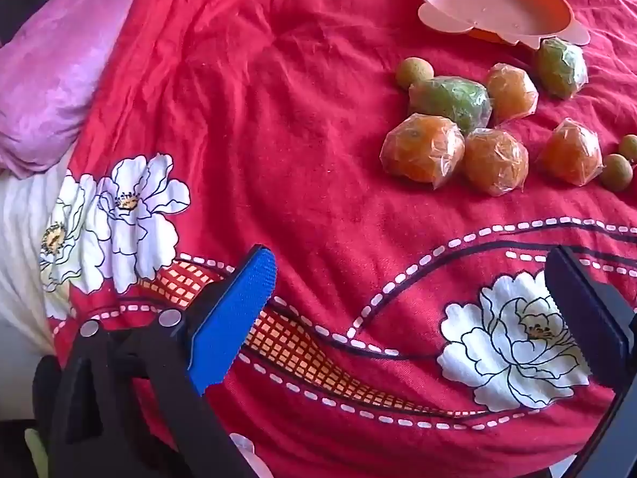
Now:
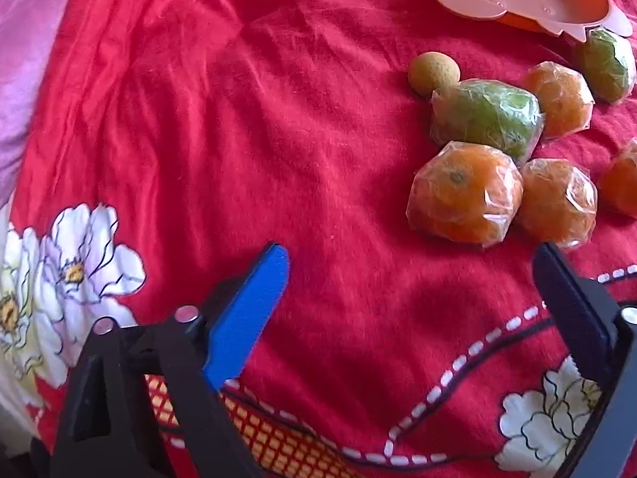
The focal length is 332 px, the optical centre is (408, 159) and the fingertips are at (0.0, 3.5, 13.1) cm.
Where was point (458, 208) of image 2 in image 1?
[413, 152]
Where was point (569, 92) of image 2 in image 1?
[512, 84]
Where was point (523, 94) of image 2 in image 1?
[474, 84]
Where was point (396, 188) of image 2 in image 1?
[377, 145]
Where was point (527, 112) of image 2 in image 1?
[474, 96]
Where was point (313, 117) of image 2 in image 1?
[324, 99]
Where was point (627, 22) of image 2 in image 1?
[587, 34]
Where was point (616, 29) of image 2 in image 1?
[571, 39]
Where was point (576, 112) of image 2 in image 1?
[519, 99]
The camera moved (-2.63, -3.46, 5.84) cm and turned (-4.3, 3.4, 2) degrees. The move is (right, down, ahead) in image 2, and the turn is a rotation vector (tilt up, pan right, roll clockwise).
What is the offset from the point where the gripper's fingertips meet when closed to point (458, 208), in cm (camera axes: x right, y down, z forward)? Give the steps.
In image 1: (413, 152)
Lens distortion: small
Without the rotation = (413, 152) rotated by (4.3, -3.4, -2) degrees = (393, 127)
Parallax in y = 127 - 208 = -81 px
Pixels from centre = 127 - 159 = -32 px
Depth = (focal length * move down - pixels from centre * move ahead) / parallax = (332 * (-3.46) - (-32) * 5.84) / (-81) = (-1148.72 - (-186.88)) / (-81) = -961.84 / (-81) = 11.9 cm
Right of the camera = (x - centre x) * depth / focal length = (458 - 408) * 11.9 / 332 = 1.8 cm
Down from the camera = (y - centre y) * depth / focal length = (208 - 159) * 11.9 / 332 = 1.8 cm
Offset = (right, down, depth) - fingertips = (1.8, 1.8, 11.9) - (0.0, 3.5, 13.1) = (1.8, -1.7, -1.2) cm
Between the fingers? no
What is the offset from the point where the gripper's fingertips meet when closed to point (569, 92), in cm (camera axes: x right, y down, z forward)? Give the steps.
In image 1: (512, 84)
Lens distortion: too large to triangulate
Estimated depth ≈ 15.5 cm
Right of the camera ≈ 8.3 cm
Down from the camera ≈ -3.4 cm
Offset = (right, down, depth) - fingertips = (8.3, -3.4, 15.5) - (0.0, 3.5, 13.1) = (8.3, -6.9, 2.4) cm
Between the fingers? no
